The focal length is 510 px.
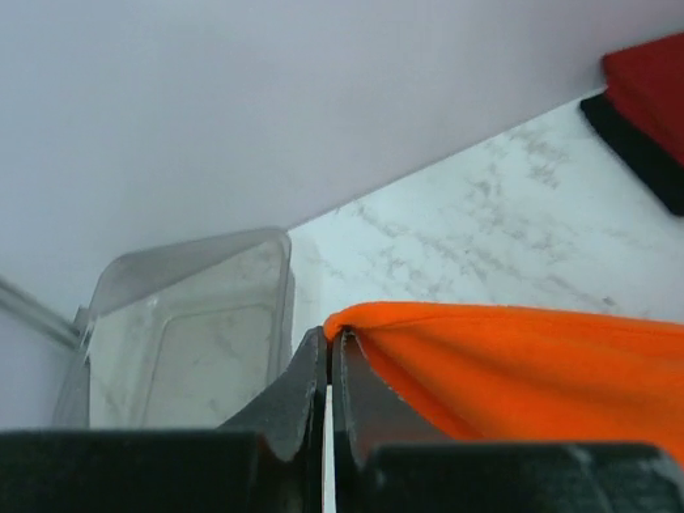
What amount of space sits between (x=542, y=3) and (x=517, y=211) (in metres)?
0.261

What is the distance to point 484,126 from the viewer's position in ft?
2.538

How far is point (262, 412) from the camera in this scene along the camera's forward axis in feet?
0.274

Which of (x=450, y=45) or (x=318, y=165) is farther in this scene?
(x=318, y=165)

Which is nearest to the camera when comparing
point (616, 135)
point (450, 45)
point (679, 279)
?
point (679, 279)

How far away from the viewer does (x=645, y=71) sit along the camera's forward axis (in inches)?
27.01

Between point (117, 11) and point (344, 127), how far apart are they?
305mm

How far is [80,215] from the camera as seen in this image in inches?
26.99

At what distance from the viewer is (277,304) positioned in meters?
0.721

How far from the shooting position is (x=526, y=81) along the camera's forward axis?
733mm

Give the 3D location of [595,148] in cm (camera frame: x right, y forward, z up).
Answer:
(35.7, 72.6, 15.2)

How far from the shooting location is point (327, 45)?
613mm

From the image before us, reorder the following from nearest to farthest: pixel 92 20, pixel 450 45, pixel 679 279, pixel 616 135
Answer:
pixel 92 20, pixel 679 279, pixel 450 45, pixel 616 135

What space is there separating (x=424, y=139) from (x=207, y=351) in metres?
0.440

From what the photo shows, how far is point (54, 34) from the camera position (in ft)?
1.702

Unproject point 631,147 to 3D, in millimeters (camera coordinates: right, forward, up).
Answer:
(383, 683, 145)

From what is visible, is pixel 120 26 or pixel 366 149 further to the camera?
pixel 366 149

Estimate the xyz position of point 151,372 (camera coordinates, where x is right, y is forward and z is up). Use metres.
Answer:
(-0.277, 0.735, -0.168)

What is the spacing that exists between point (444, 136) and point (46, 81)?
0.517 meters

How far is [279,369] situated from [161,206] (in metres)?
0.280

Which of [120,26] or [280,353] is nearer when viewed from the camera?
[120,26]

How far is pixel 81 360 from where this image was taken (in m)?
0.775

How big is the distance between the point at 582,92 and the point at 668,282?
336mm
